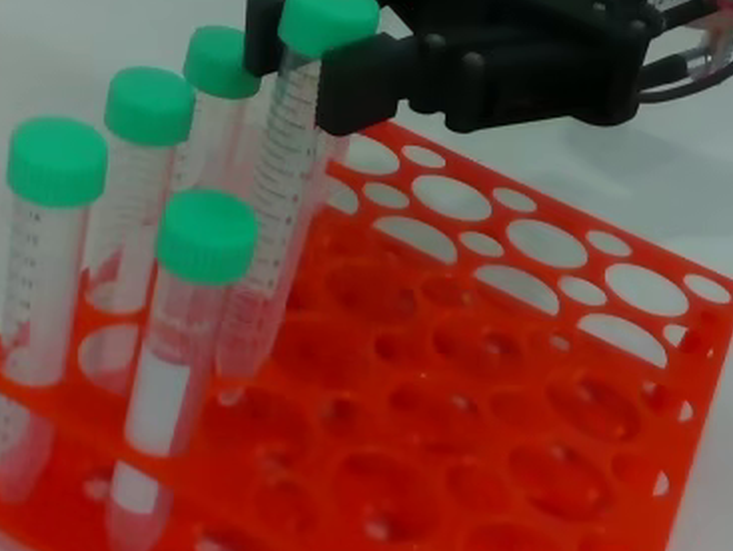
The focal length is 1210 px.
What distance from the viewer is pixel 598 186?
564mm

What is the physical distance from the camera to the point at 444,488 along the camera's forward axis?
0.982 feet

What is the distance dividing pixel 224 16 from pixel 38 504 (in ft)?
1.101

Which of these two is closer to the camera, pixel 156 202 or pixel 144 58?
pixel 156 202

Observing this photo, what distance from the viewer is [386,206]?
40.0 cm

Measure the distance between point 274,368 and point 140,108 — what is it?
3.02 inches

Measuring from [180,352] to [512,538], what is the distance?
0.319 ft

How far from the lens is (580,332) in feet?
1.247

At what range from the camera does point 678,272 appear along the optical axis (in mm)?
420

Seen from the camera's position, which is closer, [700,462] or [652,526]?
[652,526]

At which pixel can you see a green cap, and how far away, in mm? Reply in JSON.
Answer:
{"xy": [328, 14], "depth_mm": 272}

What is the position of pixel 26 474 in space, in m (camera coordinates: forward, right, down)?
(0.308, -0.086, 0.050)

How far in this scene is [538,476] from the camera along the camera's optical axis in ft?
1.074

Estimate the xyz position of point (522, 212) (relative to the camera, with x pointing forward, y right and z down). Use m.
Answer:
(0.421, 0.054, -0.022)

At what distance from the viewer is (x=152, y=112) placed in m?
0.281

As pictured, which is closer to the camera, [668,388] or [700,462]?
[668,388]

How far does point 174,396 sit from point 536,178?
315 mm

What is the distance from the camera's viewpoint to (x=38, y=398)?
28.5 centimetres

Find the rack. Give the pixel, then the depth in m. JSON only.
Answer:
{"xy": [706, 304], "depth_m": 0.406}
